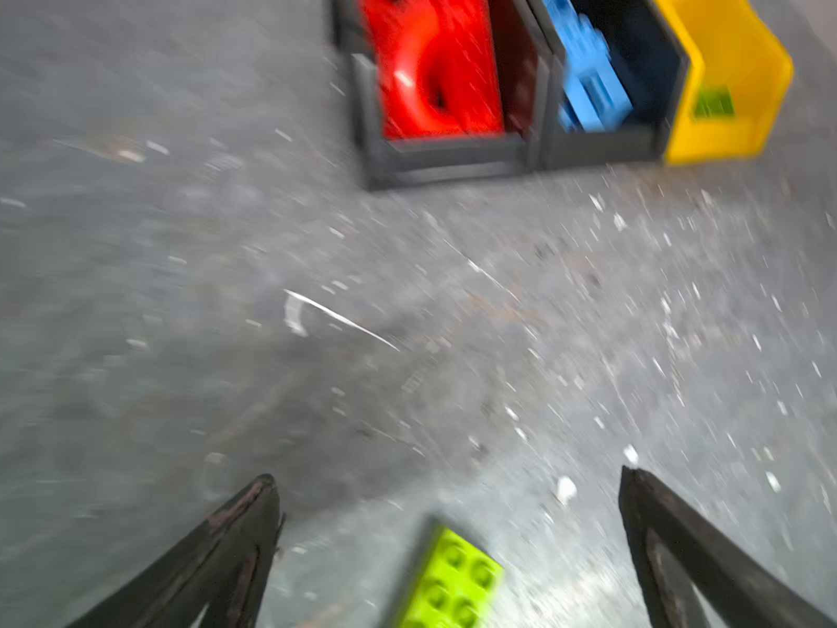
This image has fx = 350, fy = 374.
In the wrist camera image, what side-to-side and up-down translation aligns the tool tip with the brick at (x=452, y=576)?
[A] 0.0 cm right; 9.3 cm down
[B] 0.0 cm right; 9.3 cm up
Answer:
A
How far forward along the gripper's pointing direction does the brick at (x=452, y=576) sit relative to the gripper's fingertips?
[A] 3.0 cm
[B] 1.7 cm
Answer:
A
